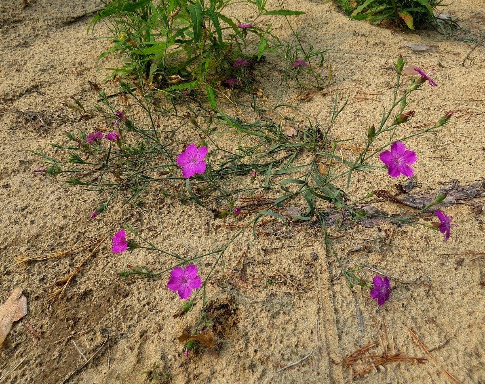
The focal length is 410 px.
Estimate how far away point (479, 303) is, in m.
0.289
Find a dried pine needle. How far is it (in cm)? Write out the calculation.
Location: (51, 255)
Opposite edges: (15, 262), (105, 238)
Apparent span = sqrt((105 - 15)^2 + (262 - 238)^2) = 93 px
Actual span ≈ 7.8 cm
Depth = focal length * actual span / apparent span = 410 * 7.8 / 93 = 34.4 cm
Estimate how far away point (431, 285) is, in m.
0.303
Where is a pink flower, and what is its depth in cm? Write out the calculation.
Location: (399, 160)
Opposite edges: (391, 145), (411, 176)
Apparent span = sqrt((411 - 391)^2 + (176 - 145)^2) = 37 px
Actual span ≈ 2.8 cm
Depth = focal length * actual span / apparent span = 410 * 2.8 / 37 = 31.0 cm
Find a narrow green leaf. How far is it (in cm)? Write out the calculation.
Location: (281, 12)
Opposite edges: (261, 13), (304, 12)
Apparent span = sqrt((304 - 261)^2 + (13 - 12)^2) = 43 px
Actual span ≈ 5.1 cm
Depth = focal length * actual span / apparent span = 410 * 5.1 / 43 = 48.6 cm
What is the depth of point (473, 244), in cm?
31.8
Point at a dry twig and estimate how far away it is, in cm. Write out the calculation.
Location: (375, 357)
Opposite edges: (340, 363), (424, 359)
Apparent span = sqrt((424 - 340)^2 + (363 - 359)^2) = 84 px
Actual span ≈ 5.6 cm
Depth = focal length * actual span / apparent span = 410 * 5.6 / 84 = 27.3 cm
